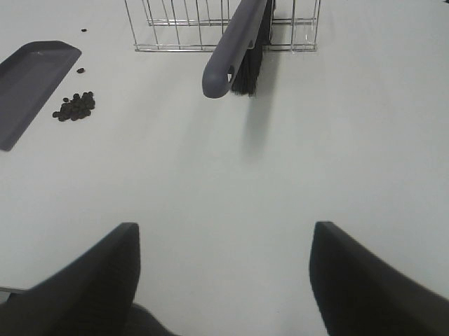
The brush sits 28.5 centimetres from the gripper's fingertips.
